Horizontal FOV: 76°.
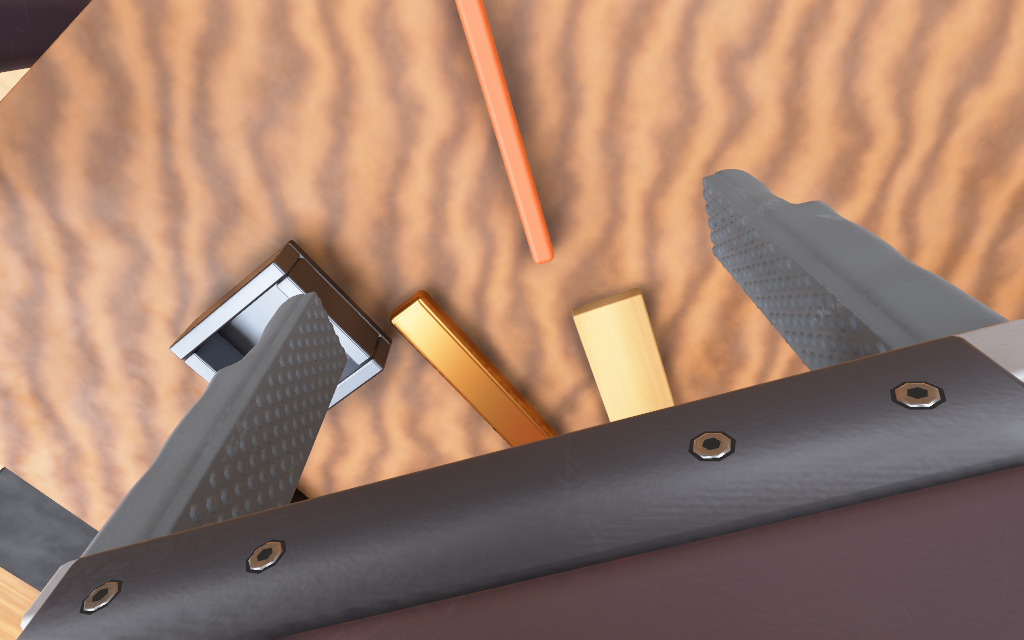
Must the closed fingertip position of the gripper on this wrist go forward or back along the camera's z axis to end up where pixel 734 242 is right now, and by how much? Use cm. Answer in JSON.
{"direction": "back", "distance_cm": 2.9}

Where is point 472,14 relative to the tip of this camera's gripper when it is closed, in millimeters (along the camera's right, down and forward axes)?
(-22, -154, 171)

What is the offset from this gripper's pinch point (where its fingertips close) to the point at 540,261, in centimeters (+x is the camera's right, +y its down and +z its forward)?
(1.8, -2.5, 23.7)

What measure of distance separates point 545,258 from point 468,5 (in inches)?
6.07

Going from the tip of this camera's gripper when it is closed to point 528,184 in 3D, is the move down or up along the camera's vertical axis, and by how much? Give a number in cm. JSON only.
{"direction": "up", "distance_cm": 7.0}

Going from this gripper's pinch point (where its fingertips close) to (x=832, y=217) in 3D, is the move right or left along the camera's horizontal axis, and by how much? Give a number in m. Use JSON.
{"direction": "right", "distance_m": 0.063}

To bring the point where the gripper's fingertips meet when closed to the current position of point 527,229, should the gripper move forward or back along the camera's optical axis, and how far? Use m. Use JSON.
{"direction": "forward", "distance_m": 0.227}

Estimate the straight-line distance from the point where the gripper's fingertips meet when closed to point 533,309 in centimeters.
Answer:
27.9

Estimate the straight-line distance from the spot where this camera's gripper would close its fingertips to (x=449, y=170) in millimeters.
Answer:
251

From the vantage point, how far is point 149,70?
0.388m

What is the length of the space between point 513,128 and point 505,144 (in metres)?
0.010

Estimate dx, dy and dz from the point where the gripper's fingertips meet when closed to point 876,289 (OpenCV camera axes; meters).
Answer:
(0.056, 0.008, -0.083)

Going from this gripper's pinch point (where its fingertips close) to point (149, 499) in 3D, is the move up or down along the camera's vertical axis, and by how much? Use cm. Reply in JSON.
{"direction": "down", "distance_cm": 4.4}

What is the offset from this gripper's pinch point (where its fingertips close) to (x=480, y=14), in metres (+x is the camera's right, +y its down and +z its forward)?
(-0.018, -0.154, 0.171)

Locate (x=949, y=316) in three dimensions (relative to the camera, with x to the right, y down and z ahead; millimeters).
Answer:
(61, 0, 91)

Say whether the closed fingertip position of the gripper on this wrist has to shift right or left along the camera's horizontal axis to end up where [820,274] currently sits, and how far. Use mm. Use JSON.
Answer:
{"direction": "right", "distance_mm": 53}

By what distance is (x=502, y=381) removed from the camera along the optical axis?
474mm

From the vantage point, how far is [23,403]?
491mm

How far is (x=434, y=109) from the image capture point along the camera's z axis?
1.317ft
